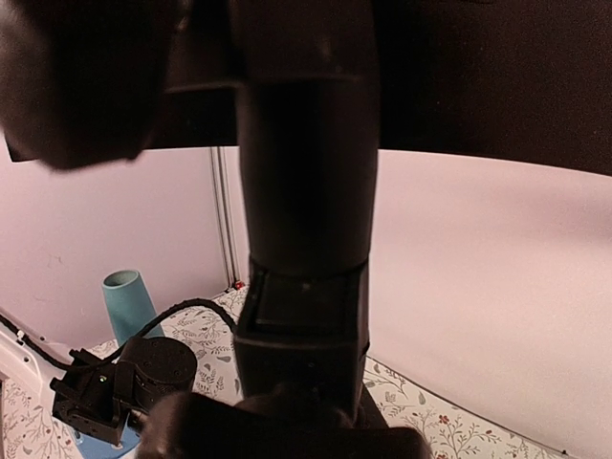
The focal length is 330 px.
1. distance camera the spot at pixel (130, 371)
0.224 m
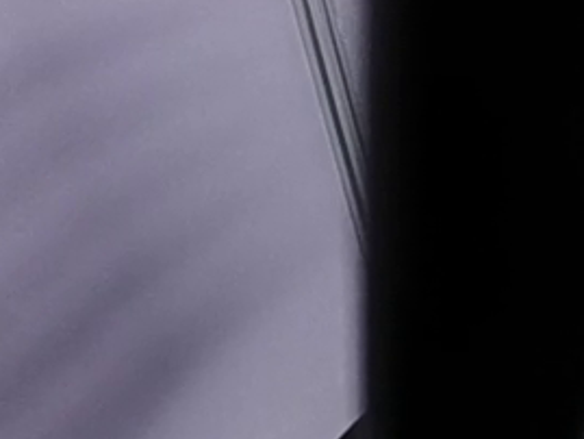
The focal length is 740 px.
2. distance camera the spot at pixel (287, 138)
0.759 m
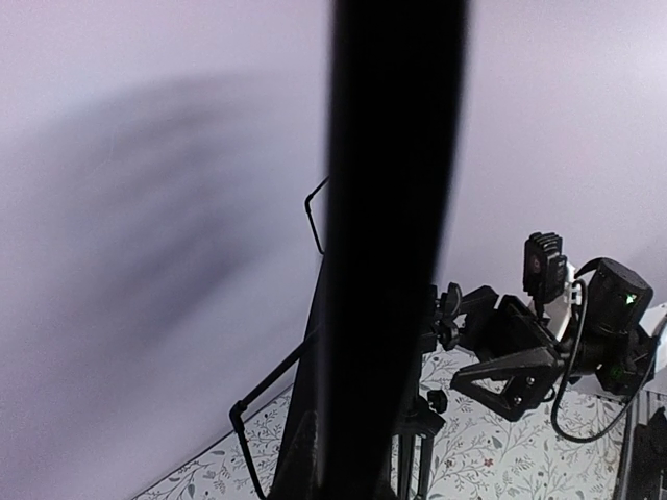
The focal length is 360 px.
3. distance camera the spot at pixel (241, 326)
0.636 m
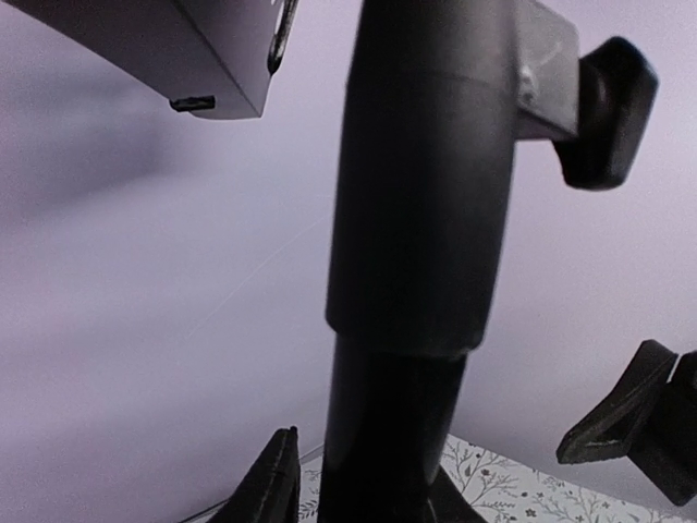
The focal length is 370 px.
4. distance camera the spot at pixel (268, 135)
0.360 m
